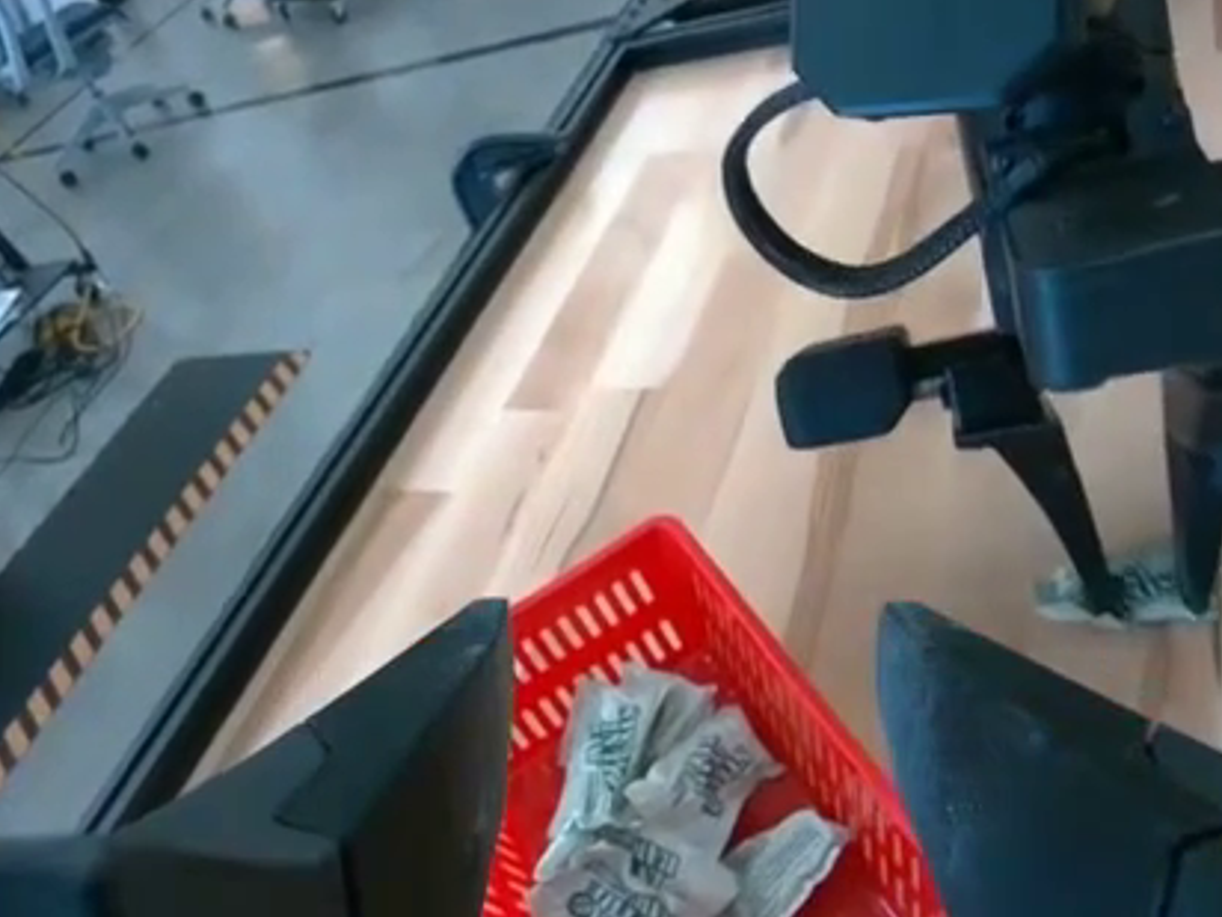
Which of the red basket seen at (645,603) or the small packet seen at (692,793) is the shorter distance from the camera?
The small packet is closer to the camera.
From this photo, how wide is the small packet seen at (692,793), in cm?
Something like 2.5cm.
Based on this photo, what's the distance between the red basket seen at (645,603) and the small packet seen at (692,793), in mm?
My estimate is 70mm.
